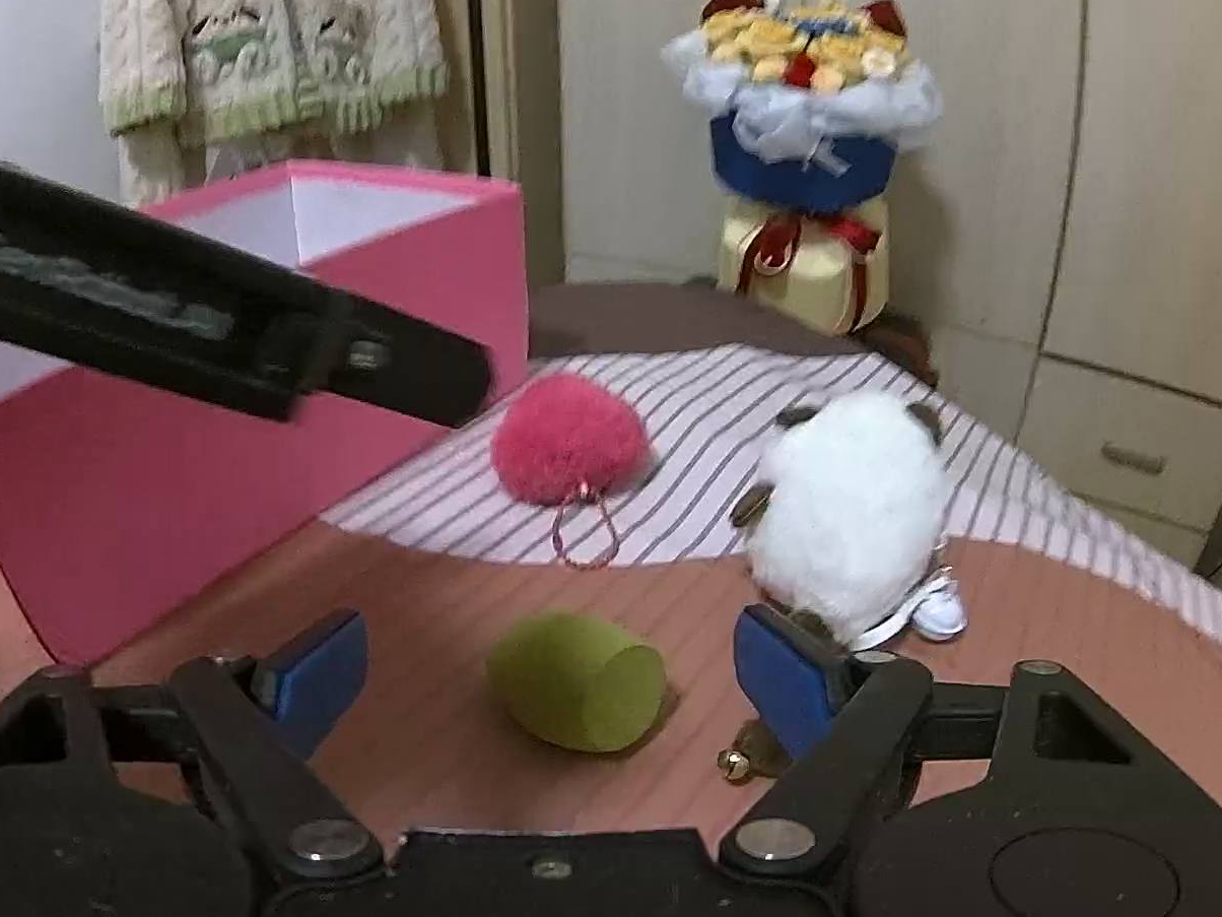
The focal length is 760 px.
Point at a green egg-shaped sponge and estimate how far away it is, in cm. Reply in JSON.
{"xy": [575, 679], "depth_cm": 20.0}
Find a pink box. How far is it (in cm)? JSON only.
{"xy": [113, 496], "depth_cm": 23.1}
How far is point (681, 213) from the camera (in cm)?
100.5
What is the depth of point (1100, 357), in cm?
77.1
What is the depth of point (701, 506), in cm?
31.5
